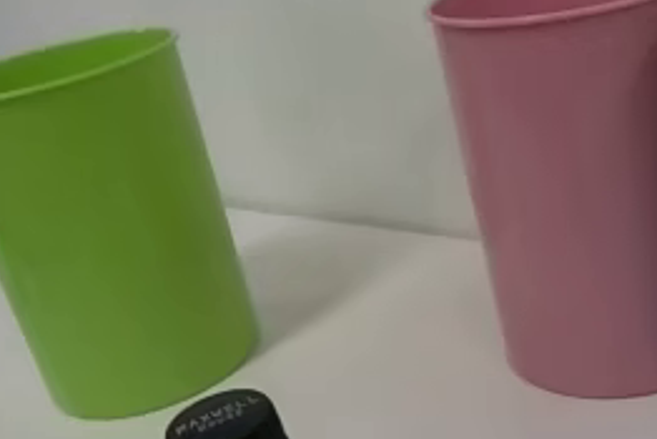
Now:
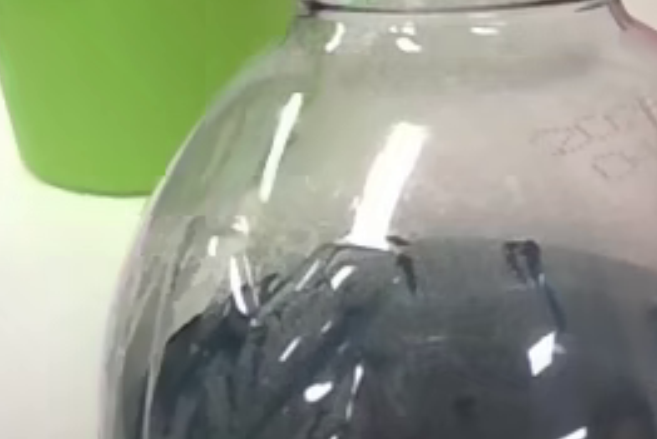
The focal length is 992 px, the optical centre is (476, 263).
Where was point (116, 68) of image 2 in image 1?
[113, 328]
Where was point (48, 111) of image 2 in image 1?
[71, 364]
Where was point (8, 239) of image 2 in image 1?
out of view
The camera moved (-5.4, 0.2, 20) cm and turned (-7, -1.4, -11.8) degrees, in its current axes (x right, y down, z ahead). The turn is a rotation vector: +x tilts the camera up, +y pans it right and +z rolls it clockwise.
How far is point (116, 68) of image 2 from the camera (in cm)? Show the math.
In image 1: (113, 328)
Lens distortion: small
Corrected for the turn = (113, 328) rotated by (7, 1.4, 11.8) degrees = (146, 135)
Parallax in y = 135 - 68 = 67 px
Pixels from centre = 135 - 263 = -128 px
Depth = (focal length * move down - pixels from centre * move ahead) / parallax = (992 * 0.2 - (-128) * 20) / 67 = (198.4 - (-2560)) / 67 = 2758.4 / 67 = 41.2 cm
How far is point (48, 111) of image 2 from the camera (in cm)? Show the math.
In image 1: (71, 364)
Lens distortion: small
Corrected for the turn = (71, 364) rotated by (7, 1.4, 11.8) degrees = (99, 161)
Parallax in x = 99 - 48 = 51 px
Pixels from centre = 99 - 476 = -377 px
Depth = (focal length * move right - pixels from centre * move ahead) / parallax = (992 * (-5.4) - (-377) * 20) / 51 = (-5356.8 - (-7540)) / 51 = 2183.2 / 51 = 42.8 cm
